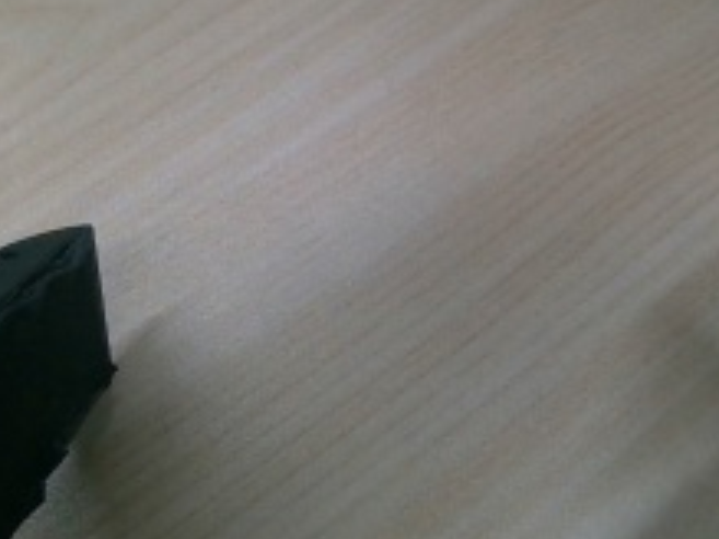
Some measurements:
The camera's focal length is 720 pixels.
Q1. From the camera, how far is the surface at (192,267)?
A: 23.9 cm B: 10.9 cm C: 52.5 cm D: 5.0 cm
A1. B

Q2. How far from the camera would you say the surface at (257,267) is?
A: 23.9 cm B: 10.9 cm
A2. B

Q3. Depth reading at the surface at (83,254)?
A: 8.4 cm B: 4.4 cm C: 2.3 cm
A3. A

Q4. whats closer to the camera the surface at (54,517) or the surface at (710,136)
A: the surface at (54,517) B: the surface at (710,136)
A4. A

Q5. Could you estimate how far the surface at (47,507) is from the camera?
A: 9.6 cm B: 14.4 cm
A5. A

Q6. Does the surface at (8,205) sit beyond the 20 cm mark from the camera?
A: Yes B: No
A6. B

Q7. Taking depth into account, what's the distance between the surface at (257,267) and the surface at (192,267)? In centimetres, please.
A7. 1.0 cm

